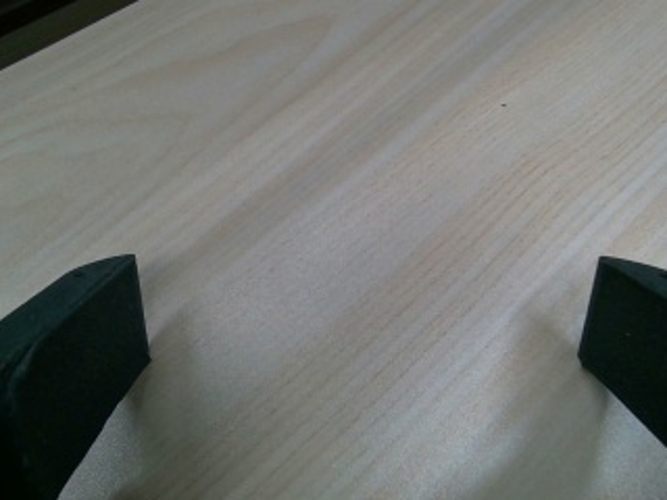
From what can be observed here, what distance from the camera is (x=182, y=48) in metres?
0.17

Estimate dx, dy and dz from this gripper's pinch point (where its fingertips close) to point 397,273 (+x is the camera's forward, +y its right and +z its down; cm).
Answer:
(1.9, 1.1, 0.0)

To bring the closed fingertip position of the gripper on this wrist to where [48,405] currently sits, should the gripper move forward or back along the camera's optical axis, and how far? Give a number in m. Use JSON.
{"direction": "back", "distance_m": 0.047}

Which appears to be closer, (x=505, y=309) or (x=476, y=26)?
(x=505, y=309)

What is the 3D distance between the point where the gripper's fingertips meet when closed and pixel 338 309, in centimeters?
1.8

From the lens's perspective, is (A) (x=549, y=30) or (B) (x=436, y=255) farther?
(A) (x=549, y=30)

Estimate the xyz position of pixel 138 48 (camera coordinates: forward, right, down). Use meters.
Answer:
(0.173, -0.076, -0.079)

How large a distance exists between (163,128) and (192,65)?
32 millimetres

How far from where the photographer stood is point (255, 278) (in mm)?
129

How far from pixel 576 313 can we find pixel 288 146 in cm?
10.1

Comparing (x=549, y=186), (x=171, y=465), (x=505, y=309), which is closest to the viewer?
(x=171, y=465)

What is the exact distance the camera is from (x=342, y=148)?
0.15 meters

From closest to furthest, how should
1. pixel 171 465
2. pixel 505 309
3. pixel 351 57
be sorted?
pixel 171 465 → pixel 505 309 → pixel 351 57

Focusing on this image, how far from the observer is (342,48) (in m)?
0.18

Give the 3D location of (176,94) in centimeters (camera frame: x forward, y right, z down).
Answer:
(16.2, -5.7, -5.7)

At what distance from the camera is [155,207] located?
0.14 m

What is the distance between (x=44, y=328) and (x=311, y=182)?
0.307 ft

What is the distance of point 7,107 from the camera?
15.7 cm

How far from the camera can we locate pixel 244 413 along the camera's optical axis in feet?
0.37

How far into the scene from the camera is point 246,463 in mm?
106

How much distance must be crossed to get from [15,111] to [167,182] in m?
0.07

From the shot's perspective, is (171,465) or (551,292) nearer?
(171,465)

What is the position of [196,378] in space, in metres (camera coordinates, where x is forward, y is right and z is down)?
(0.115, -0.035, 0.033)

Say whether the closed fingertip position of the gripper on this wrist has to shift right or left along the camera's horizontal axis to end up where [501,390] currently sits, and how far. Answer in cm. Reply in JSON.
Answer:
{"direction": "right", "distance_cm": 3.6}

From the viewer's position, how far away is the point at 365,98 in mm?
164

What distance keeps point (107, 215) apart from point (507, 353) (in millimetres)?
123

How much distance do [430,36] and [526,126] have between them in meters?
0.06
